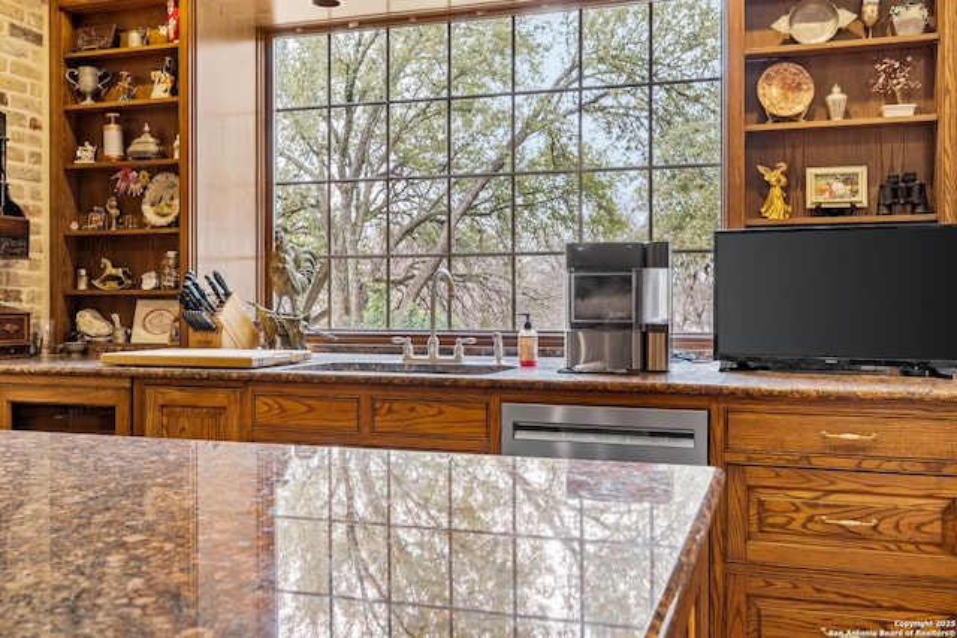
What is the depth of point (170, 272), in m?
3.47
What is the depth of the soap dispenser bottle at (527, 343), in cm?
293.6
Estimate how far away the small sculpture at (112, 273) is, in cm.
359.4
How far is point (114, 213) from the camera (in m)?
3.60
